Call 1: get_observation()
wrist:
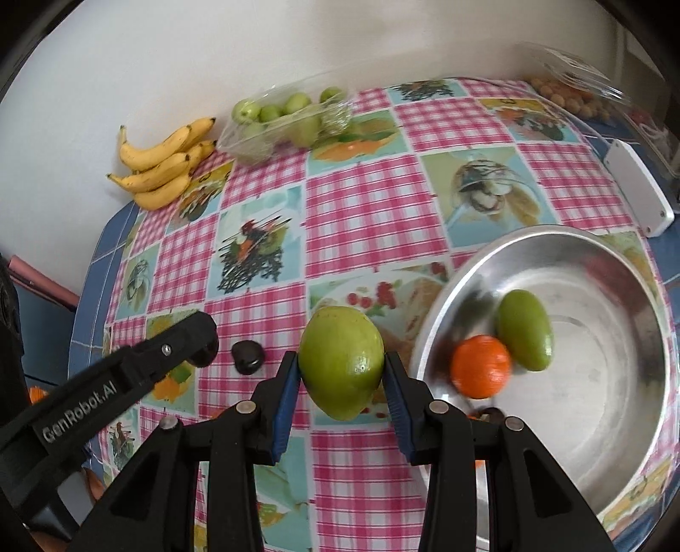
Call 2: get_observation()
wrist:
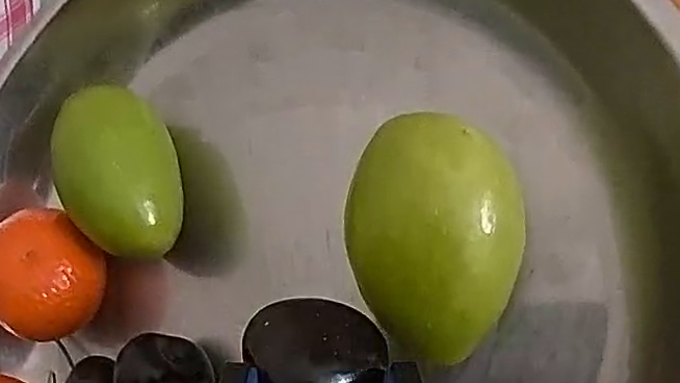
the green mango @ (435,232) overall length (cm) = 5.5
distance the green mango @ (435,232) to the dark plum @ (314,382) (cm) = 3.8
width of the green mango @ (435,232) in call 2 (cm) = 3.9
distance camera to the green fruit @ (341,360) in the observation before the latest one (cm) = 10.3
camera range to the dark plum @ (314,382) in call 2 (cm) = 11.9
